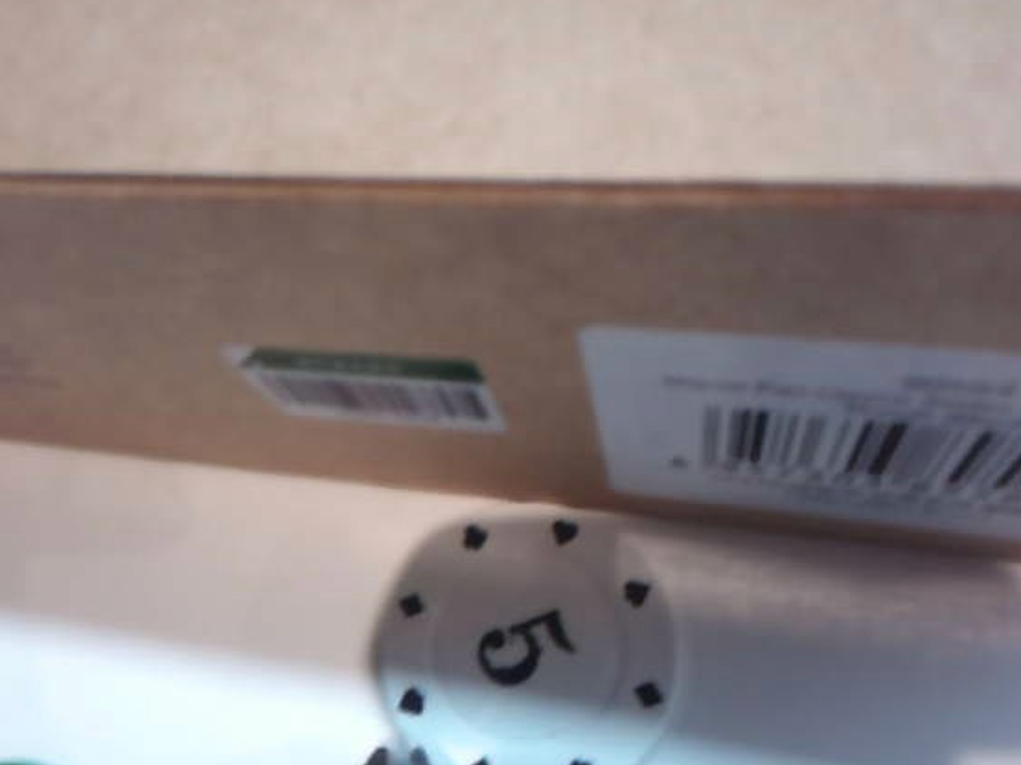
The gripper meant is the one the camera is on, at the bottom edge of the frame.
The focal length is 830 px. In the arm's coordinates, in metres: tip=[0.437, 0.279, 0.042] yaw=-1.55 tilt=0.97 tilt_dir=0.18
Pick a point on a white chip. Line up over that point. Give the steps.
White chip: at (523, 661)
Where the gripper would land: (428, 757)
Error right in the picture ~ 0.011 m
Error up in the picture ~ 0.012 m
Picture right, in the arm's axes = (cos(yaw), sin(yaw)) = (cos(-1.55), sin(-1.55)) = (0.021, -1.000)
Picture up, in the arm's axes = (-sin(yaw), cos(yaw)) = (1.000, 0.021)
Move = error right * picture right + error up * picture up = 0.011 * (0.021, -1.000) + 0.012 * (1.000, 0.021) = (0.012, -0.011) m
Target = tip + move = (0.437, 0.279) + (0.012, -0.011) = (0.449, 0.268) m
Length of the move = sqrt(0.012**2 + (-0.011)**2) = 0.016 m
Already lined up (within 0.02 m)? 0.016 < 0.02, so yes
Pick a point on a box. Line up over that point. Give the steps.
Box: at (431, 339)
Where the gripper would land: (428, 757)
Error right in the picture ~ 0.012 m
Error up in the picture ~ 0.033 m
Picture right, in the arm's axes = (cos(yaw), sin(yaw)) = (cos(-1.55), sin(-1.55)) = (0.021, -1.000)
Picture up, in the arm's axes = (-sin(yaw), cos(yaw)) = (1.000, 0.021)
Move = error right * picture right + error up * picture up = 0.012 * (0.021, -1.000) + 0.033 * (1.000, 0.021) = (0.033, -0.011) m
Target = tip + move = (0.437, 0.279) + (0.033, -0.011) = (0.470, 0.268) m
Length of the move = sqrt(0.033**2 + (-0.011)**2) = 0.035 m
Already lined up (within 0.02 m)? 0.035 >= 0.02, so no
